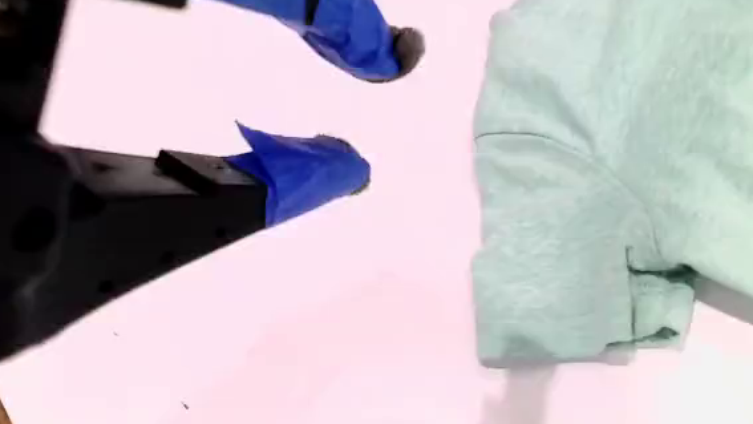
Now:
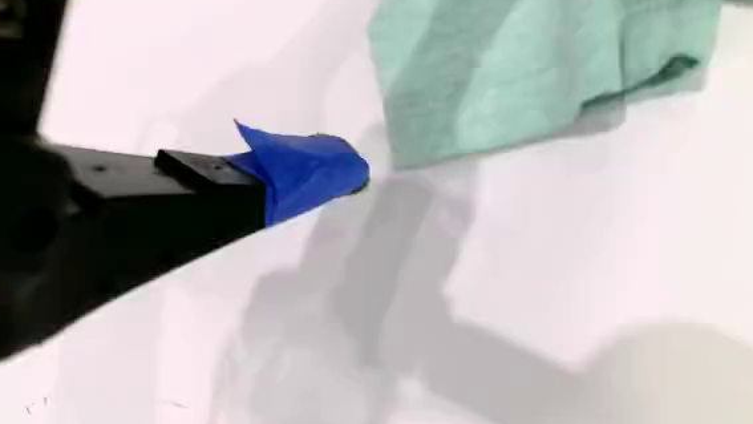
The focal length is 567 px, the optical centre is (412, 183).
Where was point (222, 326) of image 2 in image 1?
[333, 340]
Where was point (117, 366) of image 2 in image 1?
[236, 383]
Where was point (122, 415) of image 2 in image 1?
[240, 421]
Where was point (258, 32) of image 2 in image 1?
[370, 135]
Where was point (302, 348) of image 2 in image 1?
[400, 348]
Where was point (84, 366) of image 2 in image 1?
[204, 387]
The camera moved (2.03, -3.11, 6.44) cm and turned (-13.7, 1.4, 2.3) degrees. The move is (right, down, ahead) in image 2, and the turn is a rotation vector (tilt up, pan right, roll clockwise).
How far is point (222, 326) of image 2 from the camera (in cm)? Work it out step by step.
In image 1: (333, 340)
Lens distortion: too large to triangulate
Estimated depth ~ 16.5 cm
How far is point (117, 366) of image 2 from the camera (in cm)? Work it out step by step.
In image 1: (236, 383)
Lens distortion: too large to triangulate
Estimated depth ~ 19.4 cm
